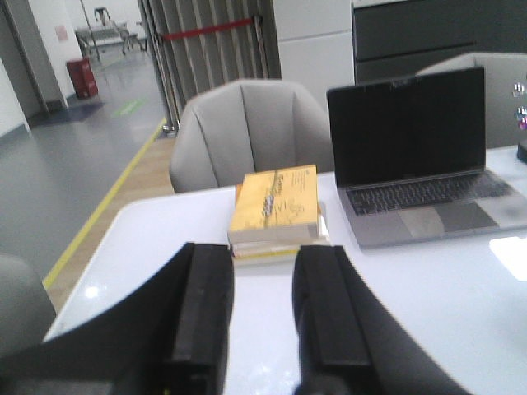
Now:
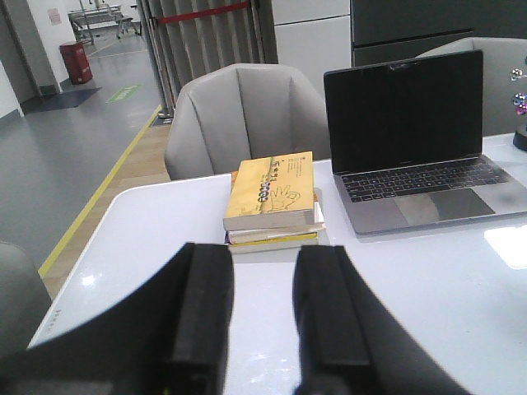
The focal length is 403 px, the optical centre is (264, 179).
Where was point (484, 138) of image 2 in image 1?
[488, 152]
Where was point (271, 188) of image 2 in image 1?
[275, 201]
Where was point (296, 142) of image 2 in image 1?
[300, 156]
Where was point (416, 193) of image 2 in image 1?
[420, 207]
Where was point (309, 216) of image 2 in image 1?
[313, 229]
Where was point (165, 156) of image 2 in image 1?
[170, 169]
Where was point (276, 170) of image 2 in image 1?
[280, 184]
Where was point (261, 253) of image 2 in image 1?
[265, 266]
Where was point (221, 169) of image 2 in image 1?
[226, 183]
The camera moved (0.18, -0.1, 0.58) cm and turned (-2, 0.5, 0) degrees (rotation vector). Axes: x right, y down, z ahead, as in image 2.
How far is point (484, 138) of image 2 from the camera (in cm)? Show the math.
Same point in image 1: (488, 152)
Lens distortion: small
With the camera's turn undone = (488, 152) rotated by (2, -0.5, 0) degrees = (484, 138)
Shift in x = 484 - 484 = 0 px, too small to triangulate
Depth by eye ≈ 89.8 cm
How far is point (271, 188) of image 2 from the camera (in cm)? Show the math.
Same point in image 1: (275, 201)
Lens distortion: small
With the camera's turn undone = (275, 201) rotated by (2, -0.5, 0) degrees = (271, 187)
Shift in y = 187 - 188 = -1 px, too small to triangulate
Depth by eye ≈ 70.0 cm
